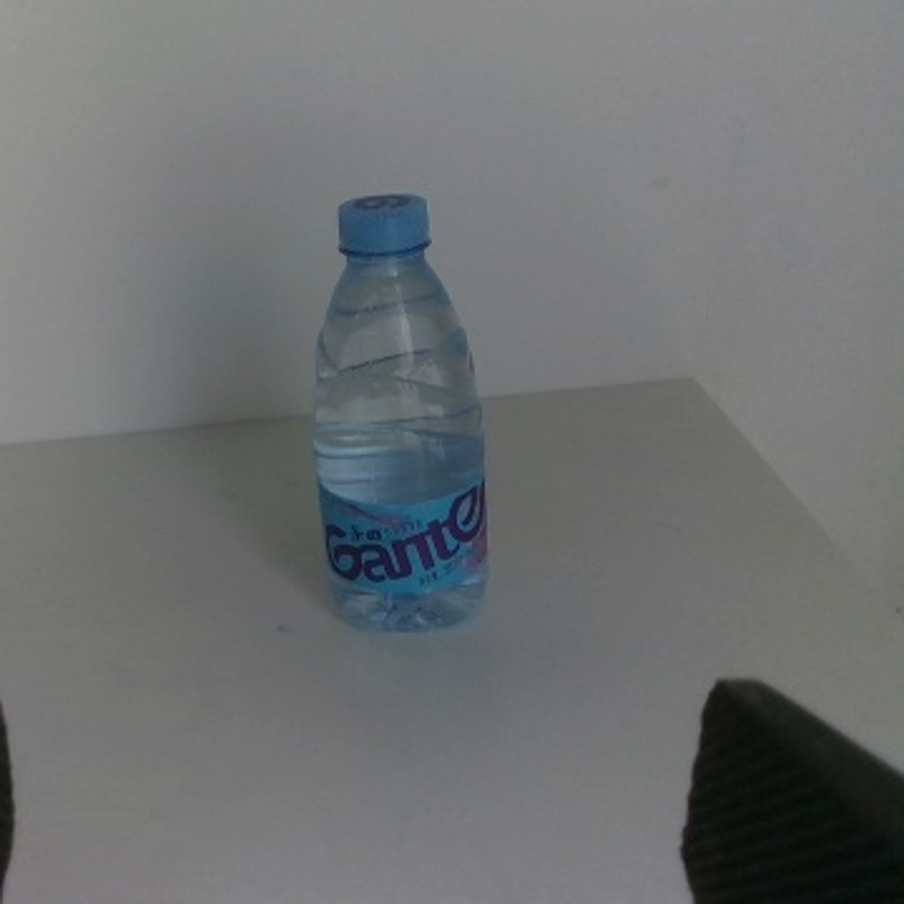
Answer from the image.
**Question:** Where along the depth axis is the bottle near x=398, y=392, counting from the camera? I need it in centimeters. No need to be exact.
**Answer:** 40 cm.

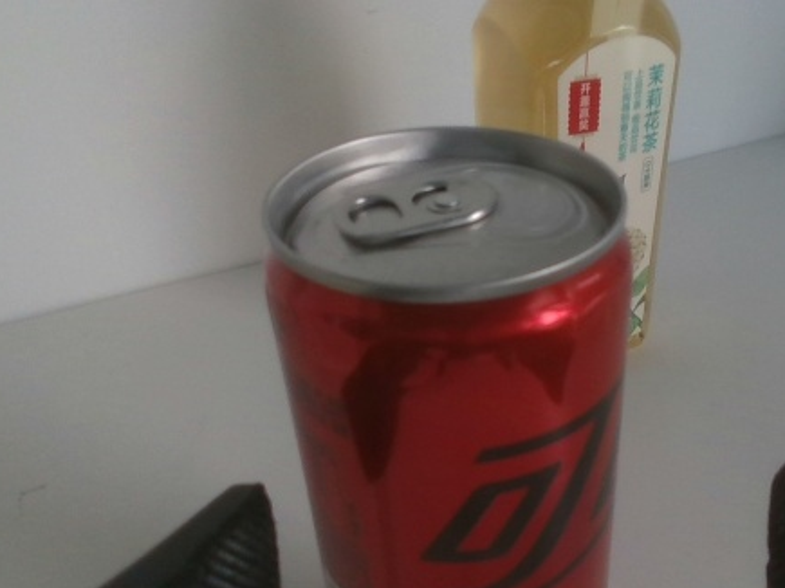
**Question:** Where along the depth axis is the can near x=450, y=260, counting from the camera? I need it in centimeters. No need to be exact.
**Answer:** 12 cm.

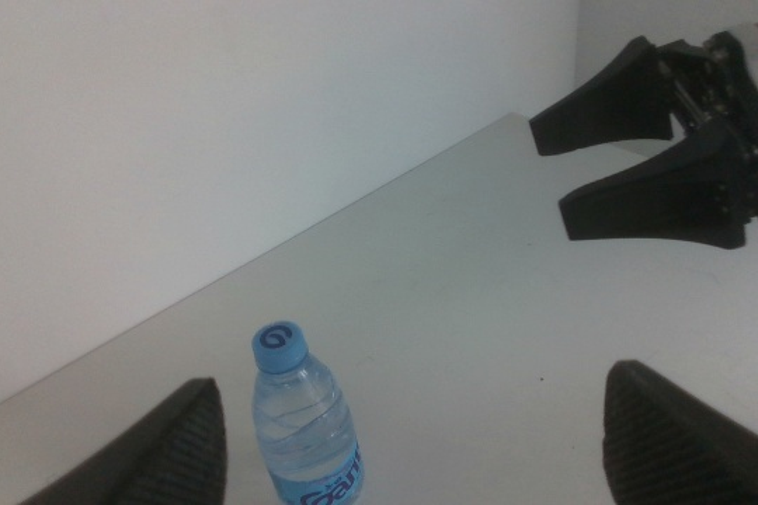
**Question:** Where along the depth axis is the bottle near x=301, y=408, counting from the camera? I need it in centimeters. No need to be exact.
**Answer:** 39 cm.

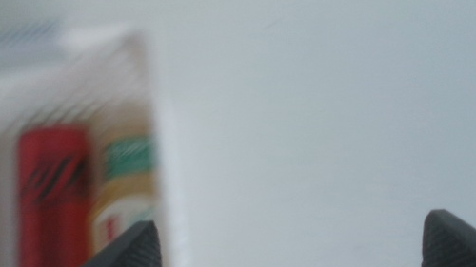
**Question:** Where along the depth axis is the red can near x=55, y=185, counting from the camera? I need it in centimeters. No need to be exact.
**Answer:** 32 cm.

